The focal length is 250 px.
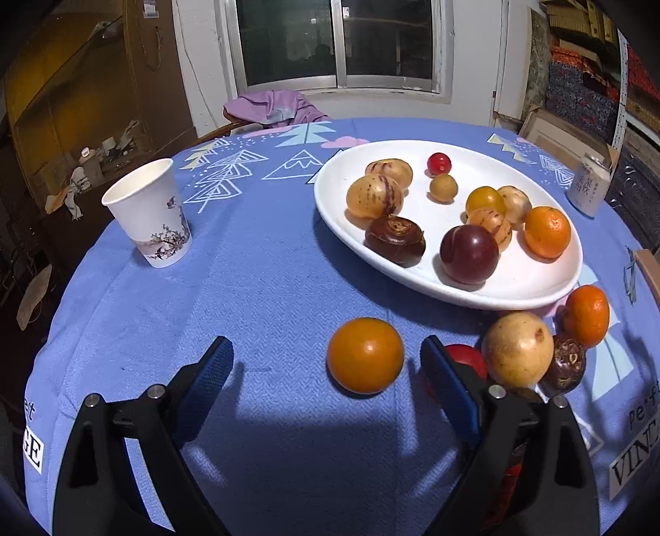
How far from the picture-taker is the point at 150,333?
150 mm

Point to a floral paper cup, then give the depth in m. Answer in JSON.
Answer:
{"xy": [150, 214], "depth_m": 0.163}

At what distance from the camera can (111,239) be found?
240mm

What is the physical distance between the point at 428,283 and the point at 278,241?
0.433 feet

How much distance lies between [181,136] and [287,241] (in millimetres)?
1162

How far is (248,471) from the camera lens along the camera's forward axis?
9.4 centimetres

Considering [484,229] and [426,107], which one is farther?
[426,107]

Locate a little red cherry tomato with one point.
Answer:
(468, 358)

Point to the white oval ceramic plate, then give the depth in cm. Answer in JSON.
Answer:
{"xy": [532, 285], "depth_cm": 14.7}

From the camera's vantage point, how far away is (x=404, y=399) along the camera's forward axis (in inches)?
4.62

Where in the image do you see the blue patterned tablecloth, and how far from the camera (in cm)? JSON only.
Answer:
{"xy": [268, 289], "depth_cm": 17.5}

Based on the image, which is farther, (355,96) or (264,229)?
(355,96)

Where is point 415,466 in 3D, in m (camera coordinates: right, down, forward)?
(0.044, 0.095, 0.091)

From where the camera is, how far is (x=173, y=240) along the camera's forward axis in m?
0.194

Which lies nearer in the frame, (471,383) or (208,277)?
(471,383)

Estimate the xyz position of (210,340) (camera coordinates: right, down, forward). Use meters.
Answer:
(-0.075, 0.044, 0.148)

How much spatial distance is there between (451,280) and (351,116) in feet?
4.128

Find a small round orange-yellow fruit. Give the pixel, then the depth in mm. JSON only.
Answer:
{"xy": [365, 354], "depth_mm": 108}

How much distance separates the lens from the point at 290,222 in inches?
8.98

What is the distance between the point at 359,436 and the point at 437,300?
0.327 feet

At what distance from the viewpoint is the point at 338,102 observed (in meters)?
1.078

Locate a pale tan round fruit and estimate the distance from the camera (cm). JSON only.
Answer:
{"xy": [517, 349], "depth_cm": 9.6}

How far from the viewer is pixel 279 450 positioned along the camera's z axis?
103mm
